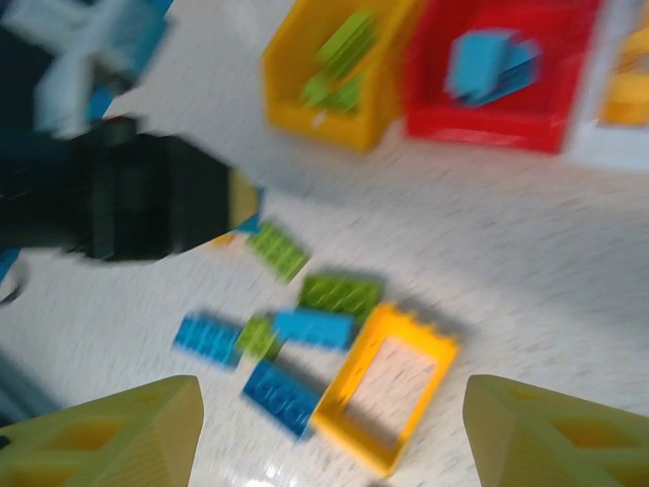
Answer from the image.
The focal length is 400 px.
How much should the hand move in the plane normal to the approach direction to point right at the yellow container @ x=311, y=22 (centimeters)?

Move the gripper 1.7 cm to the left and 9.9 cm up.

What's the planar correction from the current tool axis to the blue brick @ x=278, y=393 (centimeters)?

Aligning the claw with the blue brick @ x=278, y=393 in the gripper frame takes 3.9 cm to the left and 16.3 cm down.

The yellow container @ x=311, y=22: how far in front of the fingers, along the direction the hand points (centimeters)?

37.7 cm.

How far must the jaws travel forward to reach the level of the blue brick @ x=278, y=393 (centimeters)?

Roughly 15.6 cm.

